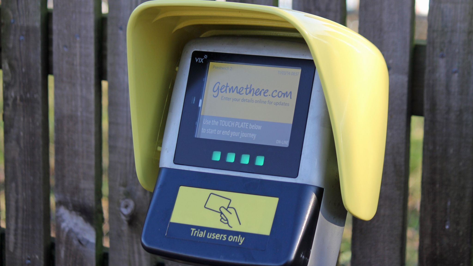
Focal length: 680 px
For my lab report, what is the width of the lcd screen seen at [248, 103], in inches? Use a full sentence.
A gripper closing on the lcd screen seen at [248, 103] needs an opening of about 4.6 inches.
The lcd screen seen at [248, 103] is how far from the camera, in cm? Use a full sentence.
In this image, the depth of the lcd screen seen at [248, 103] is roughly 82.9 centimeters.
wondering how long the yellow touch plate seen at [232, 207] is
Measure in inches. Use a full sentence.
Based on the photo, the length of the yellow touch plate seen at [232, 207] is estimated at 4.6 inches.
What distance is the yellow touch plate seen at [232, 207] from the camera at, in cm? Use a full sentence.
The distance between the lens and the yellow touch plate seen at [232, 207] is 79.4 centimeters.
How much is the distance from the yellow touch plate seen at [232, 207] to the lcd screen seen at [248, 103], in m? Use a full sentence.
The direct distance between the yellow touch plate seen at [232, 207] and the lcd screen seen at [248, 103] works out to 0.129 meters.
